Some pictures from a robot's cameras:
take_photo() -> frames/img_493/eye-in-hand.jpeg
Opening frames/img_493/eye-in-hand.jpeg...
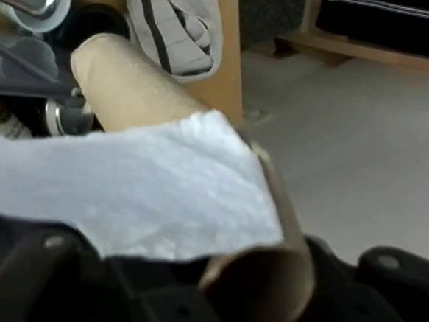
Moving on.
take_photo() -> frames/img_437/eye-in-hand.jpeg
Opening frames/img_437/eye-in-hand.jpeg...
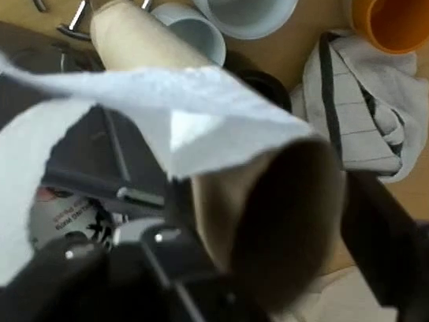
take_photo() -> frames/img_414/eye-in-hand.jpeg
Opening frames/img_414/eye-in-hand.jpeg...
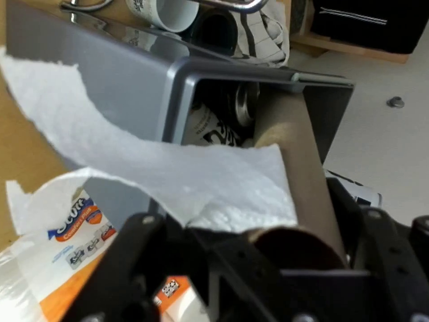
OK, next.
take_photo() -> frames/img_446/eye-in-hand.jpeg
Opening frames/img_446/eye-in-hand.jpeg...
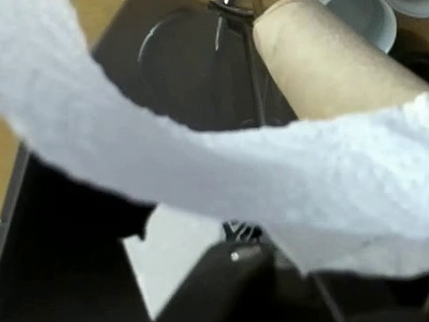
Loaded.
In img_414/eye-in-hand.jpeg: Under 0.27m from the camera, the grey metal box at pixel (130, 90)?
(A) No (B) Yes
(B) Yes

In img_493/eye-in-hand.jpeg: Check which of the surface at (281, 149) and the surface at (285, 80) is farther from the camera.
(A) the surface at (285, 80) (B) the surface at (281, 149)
(A) the surface at (285, 80)

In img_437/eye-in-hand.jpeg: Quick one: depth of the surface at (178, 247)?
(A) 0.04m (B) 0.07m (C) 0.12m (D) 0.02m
(C) 0.12m

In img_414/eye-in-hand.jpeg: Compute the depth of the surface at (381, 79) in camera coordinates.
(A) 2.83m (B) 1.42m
(B) 1.42m

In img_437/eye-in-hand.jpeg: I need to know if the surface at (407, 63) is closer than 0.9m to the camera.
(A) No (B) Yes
(B) Yes

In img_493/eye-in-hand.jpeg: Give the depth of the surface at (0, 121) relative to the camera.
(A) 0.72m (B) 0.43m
(B) 0.43m

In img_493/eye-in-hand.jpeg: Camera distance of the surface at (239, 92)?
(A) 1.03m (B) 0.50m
(A) 1.03m

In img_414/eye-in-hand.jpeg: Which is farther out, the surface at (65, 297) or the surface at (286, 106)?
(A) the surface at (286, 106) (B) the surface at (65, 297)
(B) the surface at (65, 297)

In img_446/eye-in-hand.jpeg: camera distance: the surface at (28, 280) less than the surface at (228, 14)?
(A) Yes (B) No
(A) Yes

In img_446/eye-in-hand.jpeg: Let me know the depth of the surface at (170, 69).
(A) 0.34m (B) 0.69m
(B) 0.69m

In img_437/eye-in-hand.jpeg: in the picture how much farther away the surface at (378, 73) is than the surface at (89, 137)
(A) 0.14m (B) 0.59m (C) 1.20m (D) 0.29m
(D) 0.29m

